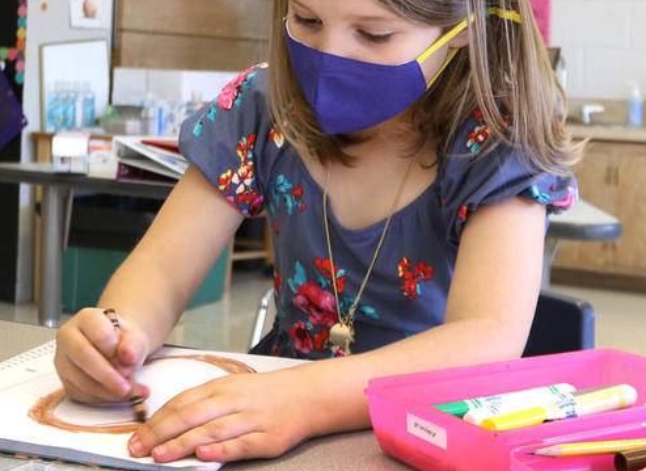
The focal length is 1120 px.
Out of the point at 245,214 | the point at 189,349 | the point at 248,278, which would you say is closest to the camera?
the point at 189,349

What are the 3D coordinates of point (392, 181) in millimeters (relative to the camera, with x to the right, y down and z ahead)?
(78, -60, 1257)

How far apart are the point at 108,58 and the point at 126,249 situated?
0.94m

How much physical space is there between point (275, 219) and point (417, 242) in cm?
19

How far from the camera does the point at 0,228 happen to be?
408 centimetres

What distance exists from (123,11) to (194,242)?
326 cm

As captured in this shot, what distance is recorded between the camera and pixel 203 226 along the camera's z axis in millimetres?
1253

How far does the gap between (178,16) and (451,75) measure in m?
3.56

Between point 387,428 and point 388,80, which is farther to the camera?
point 388,80

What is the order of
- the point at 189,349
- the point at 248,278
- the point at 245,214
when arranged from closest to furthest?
the point at 189,349
the point at 245,214
the point at 248,278

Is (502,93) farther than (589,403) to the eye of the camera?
Yes

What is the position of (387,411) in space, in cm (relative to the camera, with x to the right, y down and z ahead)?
(5, 12, 80)

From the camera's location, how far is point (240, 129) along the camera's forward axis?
4.31 feet

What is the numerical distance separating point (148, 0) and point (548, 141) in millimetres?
3488

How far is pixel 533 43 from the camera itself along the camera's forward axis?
1.19 m

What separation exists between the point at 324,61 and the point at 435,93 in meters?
0.18

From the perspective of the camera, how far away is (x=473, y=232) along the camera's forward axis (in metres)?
1.12

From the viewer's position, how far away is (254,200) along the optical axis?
1.30m

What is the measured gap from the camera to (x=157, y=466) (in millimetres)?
770

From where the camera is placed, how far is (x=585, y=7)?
5.14 metres

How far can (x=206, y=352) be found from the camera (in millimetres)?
1070

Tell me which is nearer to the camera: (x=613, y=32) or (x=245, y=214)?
(x=245, y=214)

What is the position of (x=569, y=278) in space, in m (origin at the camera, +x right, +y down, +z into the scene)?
(1.08, 0.19, 4.95)
